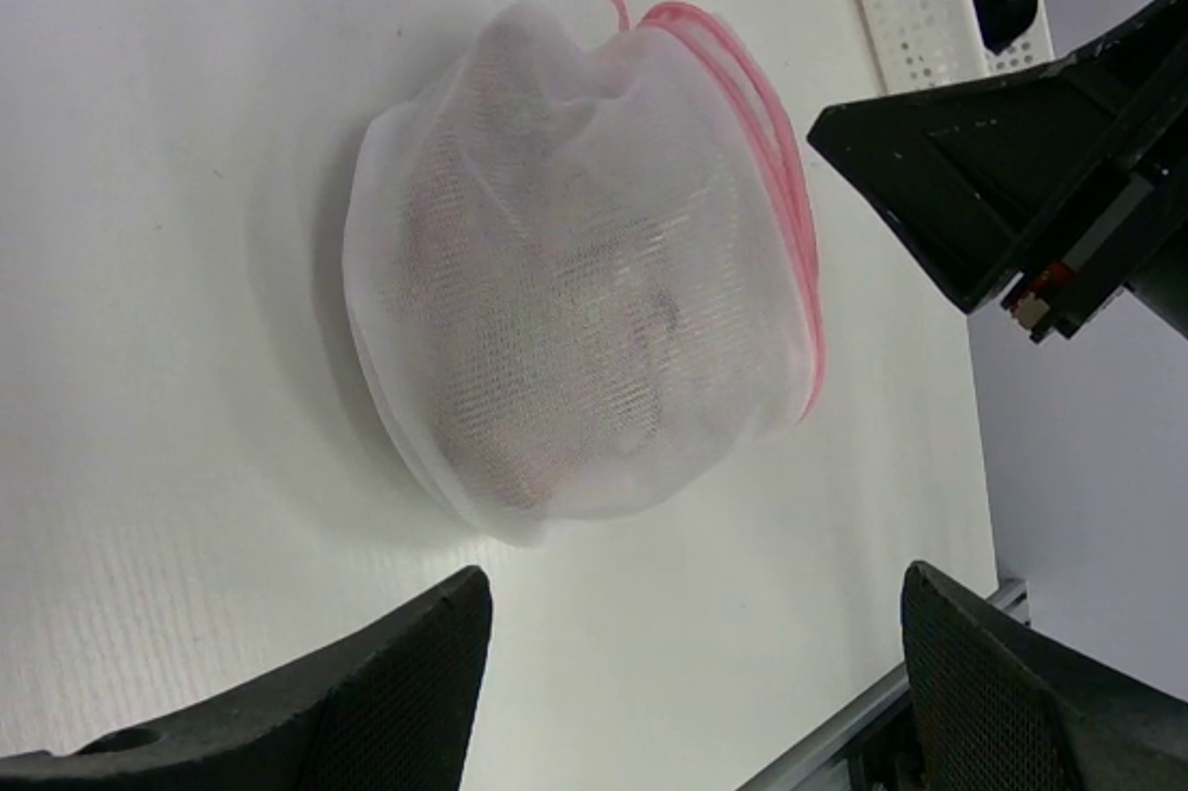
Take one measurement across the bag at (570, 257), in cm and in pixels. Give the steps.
Real span: about 16.5 cm
Endpoints: (368, 377), (790, 128)
Apparent span = sqrt((790 - 368)^2 + (377 - 128)^2) = 490 px
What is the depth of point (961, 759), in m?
0.11
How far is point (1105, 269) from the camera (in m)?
0.21
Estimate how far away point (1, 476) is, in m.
0.21
